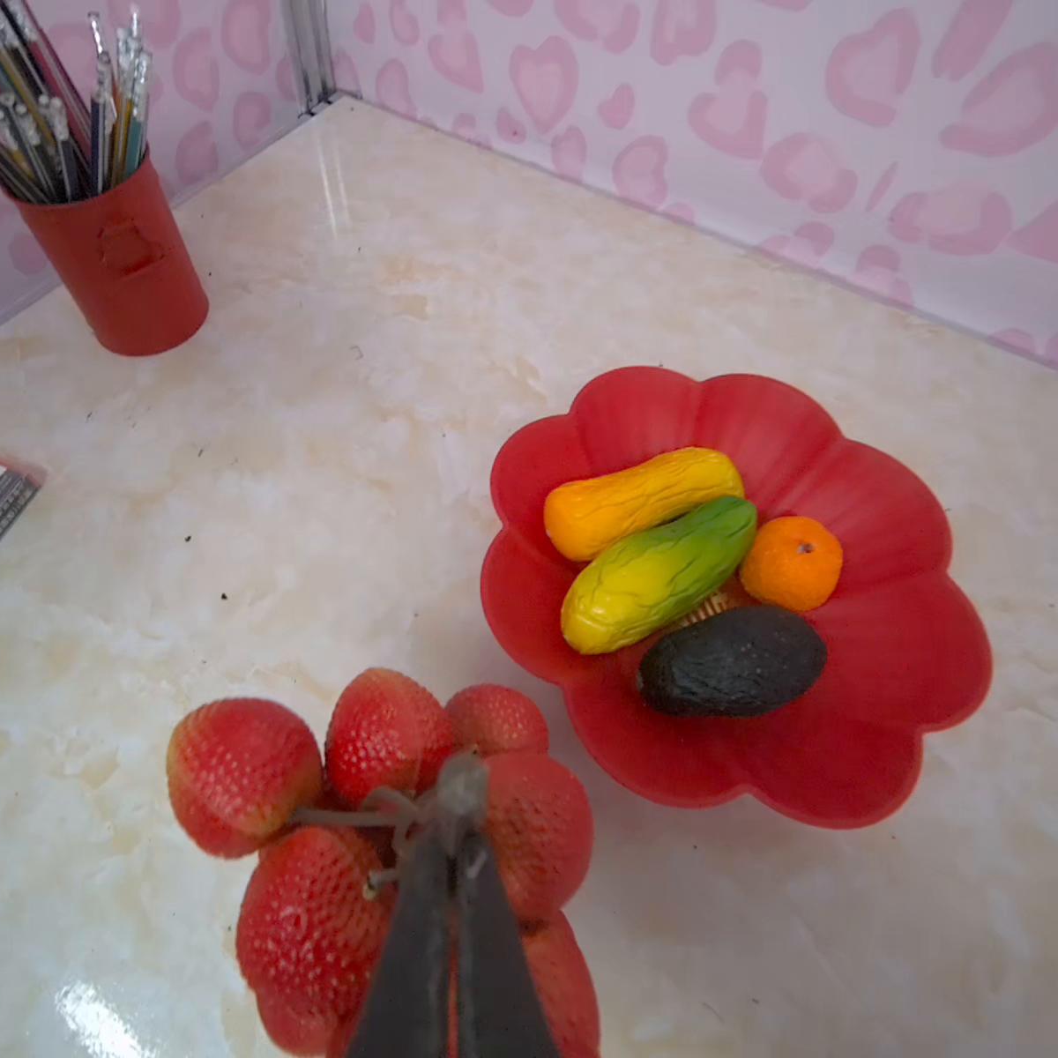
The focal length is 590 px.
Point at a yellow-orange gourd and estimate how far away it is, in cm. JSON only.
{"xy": [607, 509], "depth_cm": 33.4}
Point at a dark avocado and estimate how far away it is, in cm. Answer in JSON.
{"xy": [742, 663], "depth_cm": 28.6}
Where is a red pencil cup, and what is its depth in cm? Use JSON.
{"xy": [113, 244], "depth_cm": 39.2}
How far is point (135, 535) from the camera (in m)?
0.384
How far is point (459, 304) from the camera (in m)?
0.489
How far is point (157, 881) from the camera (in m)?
0.286
